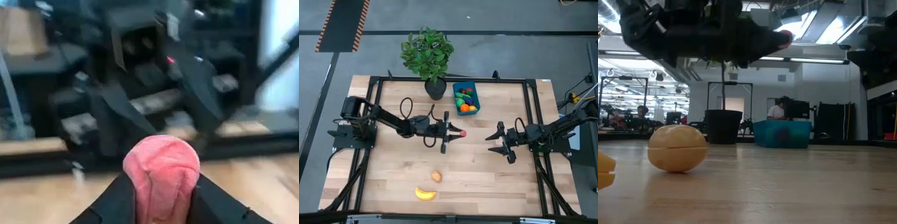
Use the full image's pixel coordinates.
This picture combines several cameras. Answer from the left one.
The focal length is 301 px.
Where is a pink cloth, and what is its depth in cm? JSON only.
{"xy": [161, 183], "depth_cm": 8.8}
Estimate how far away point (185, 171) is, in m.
0.090
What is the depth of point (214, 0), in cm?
288.4
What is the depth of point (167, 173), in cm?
8.8
